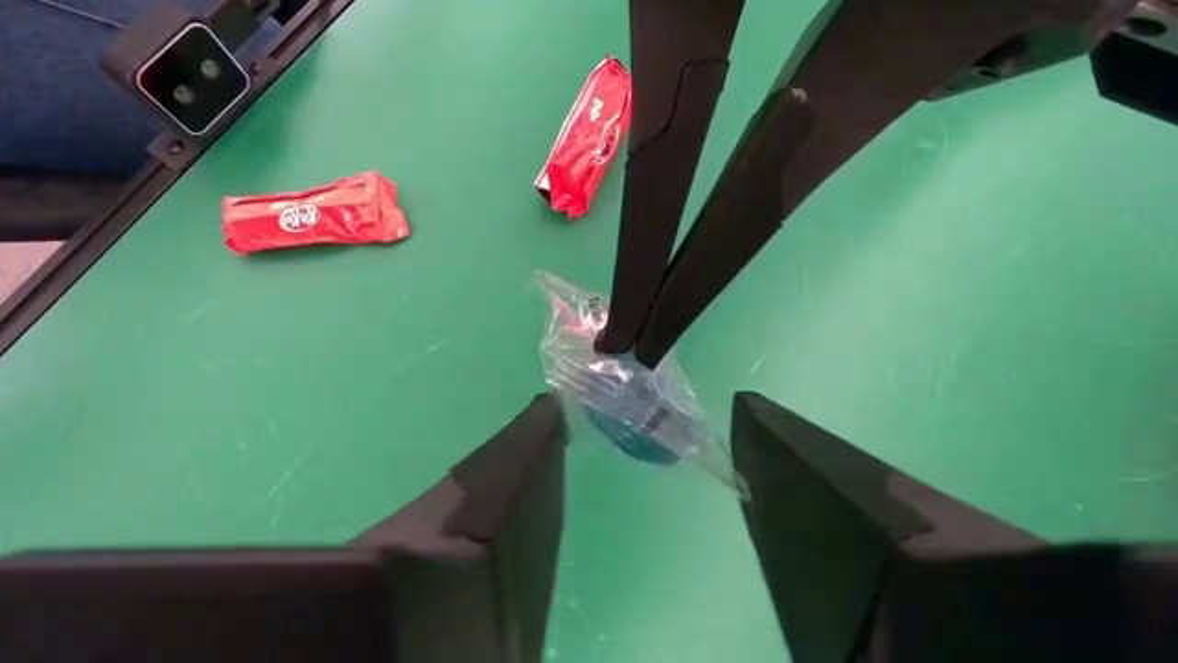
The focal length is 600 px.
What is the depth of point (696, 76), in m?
0.087
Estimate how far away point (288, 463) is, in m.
0.268
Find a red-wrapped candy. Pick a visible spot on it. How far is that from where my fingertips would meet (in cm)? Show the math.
Where the fingertips would meet: pixel (644, 433), depth ≈ 10.9 cm
Red-wrapped candy: pixel (345, 212), depth ≈ 28.4 cm
Ahead = object depth - fingertip depth = 28.4 - 10.9 = 17.5 cm
Right of the fingertips ≈ -12.5 cm
Down from the fingertips ≈ -7.5 cm
Straight-line distance = √(ahead² + right² + down²) = √(17.5² + (-12.5)² + (-7.5)²) = 22.8 cm
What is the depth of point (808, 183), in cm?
9.0
